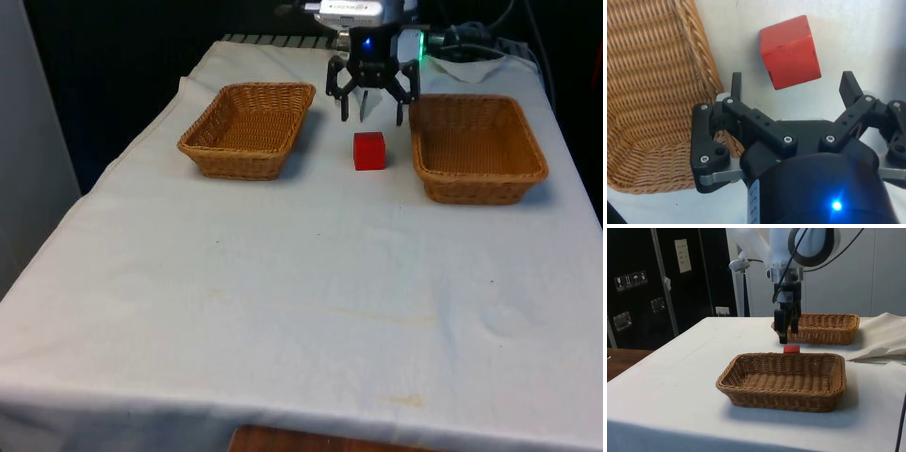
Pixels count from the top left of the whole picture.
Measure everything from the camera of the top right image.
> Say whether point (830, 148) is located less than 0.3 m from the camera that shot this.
Yep.
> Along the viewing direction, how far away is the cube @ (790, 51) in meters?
About 0.258 m.
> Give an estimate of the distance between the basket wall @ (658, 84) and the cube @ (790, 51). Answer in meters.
About 0.163 m.
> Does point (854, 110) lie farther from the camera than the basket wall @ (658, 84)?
Nope.
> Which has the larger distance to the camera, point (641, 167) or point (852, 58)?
Point (641, 167).
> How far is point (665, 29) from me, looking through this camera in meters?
About 0.288 m.
